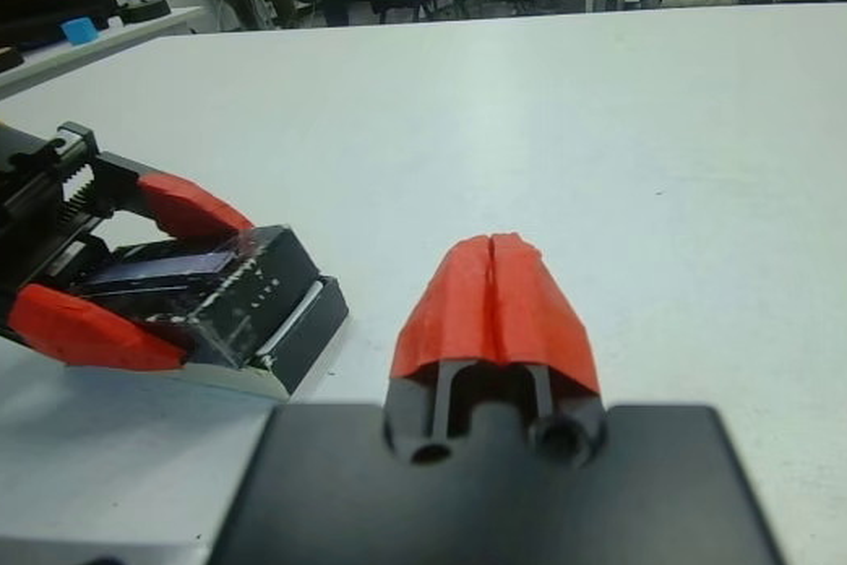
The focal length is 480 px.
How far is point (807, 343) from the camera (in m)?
0.17
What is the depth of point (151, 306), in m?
0.17
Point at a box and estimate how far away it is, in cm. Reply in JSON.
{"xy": [286, 341], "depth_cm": 17.6}
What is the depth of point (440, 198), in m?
0.28
